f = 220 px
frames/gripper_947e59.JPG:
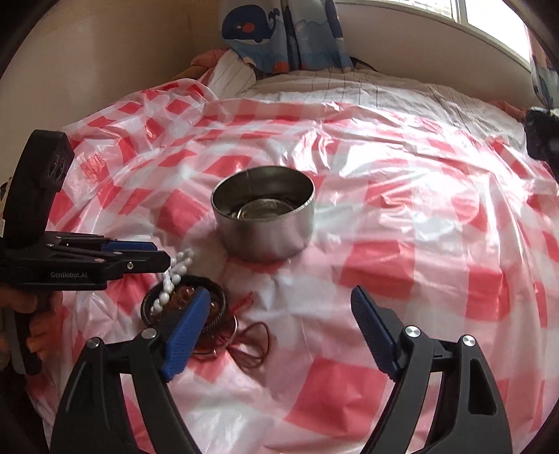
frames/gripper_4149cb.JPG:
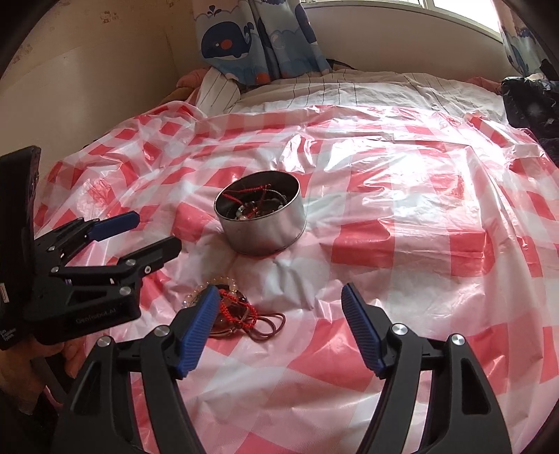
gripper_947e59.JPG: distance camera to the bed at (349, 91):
21.1 inches
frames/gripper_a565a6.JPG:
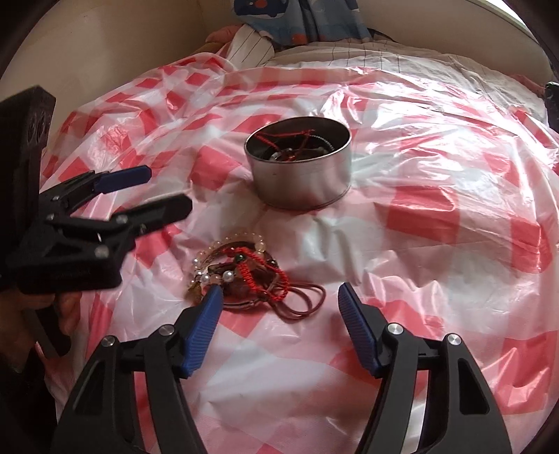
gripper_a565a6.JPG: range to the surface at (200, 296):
5.6 inches
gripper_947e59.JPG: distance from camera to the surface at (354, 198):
9.0 inches
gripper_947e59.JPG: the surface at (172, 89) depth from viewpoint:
18.8 inches
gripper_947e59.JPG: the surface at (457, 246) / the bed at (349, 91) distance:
23.6 inches
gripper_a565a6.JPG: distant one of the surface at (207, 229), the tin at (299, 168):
The surface at (207, 229)
